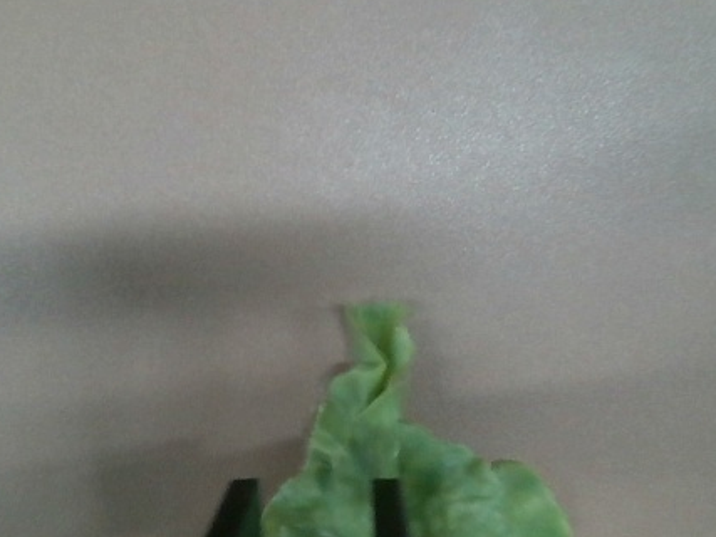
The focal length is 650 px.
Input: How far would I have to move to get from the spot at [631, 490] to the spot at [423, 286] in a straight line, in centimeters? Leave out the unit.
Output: 9.4
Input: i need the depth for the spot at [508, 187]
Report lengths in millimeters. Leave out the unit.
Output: 197
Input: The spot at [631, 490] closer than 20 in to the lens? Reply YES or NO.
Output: YES.
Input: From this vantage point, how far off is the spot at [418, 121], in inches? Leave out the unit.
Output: 7.7
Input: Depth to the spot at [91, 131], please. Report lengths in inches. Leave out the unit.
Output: 7.6
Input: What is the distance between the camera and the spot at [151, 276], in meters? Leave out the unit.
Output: 0.197
